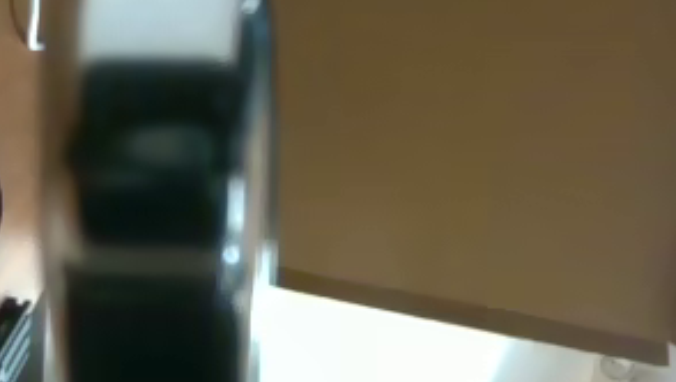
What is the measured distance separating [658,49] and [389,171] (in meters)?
0.327

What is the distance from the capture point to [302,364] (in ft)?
8.763

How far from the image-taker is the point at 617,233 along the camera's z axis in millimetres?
998

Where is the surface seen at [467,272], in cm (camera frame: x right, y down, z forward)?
(15.8, 10.1, 100.6)

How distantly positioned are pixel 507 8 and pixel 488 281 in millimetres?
348

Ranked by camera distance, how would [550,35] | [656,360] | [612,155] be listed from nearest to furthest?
[550,35] < [612,155] < [656,360]

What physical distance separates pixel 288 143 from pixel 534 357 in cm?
206.9

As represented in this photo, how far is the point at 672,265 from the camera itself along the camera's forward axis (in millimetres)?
1020

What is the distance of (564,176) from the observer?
37.87 inches

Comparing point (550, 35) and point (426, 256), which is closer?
point (550, 35)

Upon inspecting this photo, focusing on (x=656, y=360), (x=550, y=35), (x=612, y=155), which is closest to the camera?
(x=550, y=35)

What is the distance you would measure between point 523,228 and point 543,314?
12.6cm

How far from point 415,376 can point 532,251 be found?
71.89 inches

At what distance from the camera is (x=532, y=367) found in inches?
109.27

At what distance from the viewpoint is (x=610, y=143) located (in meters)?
0.950

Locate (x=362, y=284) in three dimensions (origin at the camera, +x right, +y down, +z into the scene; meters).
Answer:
(0.026, 0.118, 0.996)

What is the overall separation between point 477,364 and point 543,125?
1939 mm

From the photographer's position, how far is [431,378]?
274.6cm

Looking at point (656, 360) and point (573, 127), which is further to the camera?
point (656, 360)

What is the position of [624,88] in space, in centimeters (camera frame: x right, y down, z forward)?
(32.1, -12.0, 92.5)

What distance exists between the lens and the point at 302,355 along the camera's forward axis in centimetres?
265.6

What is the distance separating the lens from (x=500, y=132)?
934 mm
